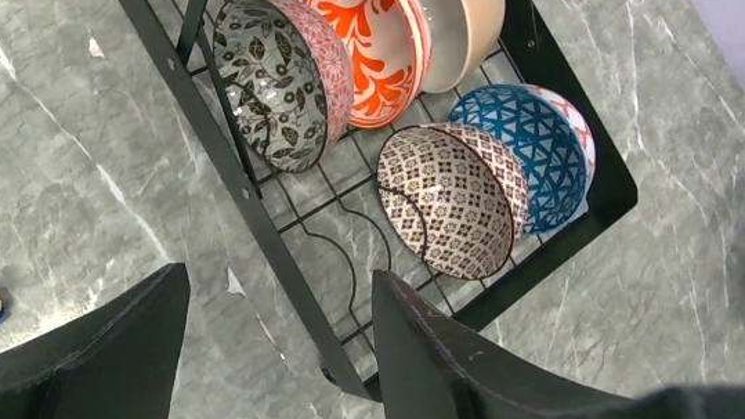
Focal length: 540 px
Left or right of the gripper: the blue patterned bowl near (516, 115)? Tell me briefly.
Right!
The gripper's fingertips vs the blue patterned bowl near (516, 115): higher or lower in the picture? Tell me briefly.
In the picture, the gripper's fingertips appear lower than the blue patterned bowl near (516, 115).
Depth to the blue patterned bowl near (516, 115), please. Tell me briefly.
37.6 cm from the camera.
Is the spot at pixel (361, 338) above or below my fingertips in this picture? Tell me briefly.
In the picture, the spot at pixel (361, 338) is below the fingertips.
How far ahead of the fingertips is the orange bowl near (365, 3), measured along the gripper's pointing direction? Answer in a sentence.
The orange bowl near (365, 3) is 29.0 cm ahead.
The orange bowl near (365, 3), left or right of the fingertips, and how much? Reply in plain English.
4.9 cm to the right to line up with the orange bowl near (365, 3).
